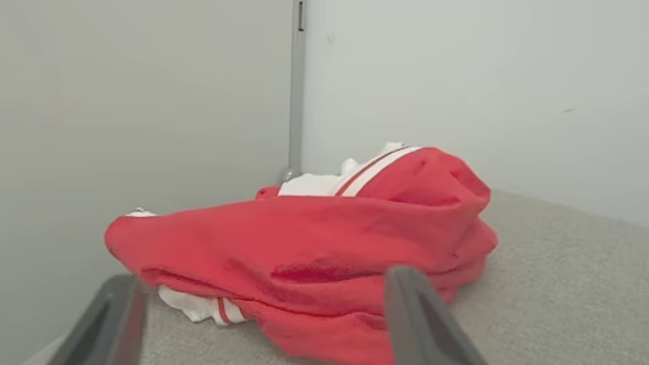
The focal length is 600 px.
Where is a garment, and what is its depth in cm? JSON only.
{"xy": [278, 259], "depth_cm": 31.7}
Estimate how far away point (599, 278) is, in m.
0.394
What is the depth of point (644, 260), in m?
0.419
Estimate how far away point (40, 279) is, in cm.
56.8
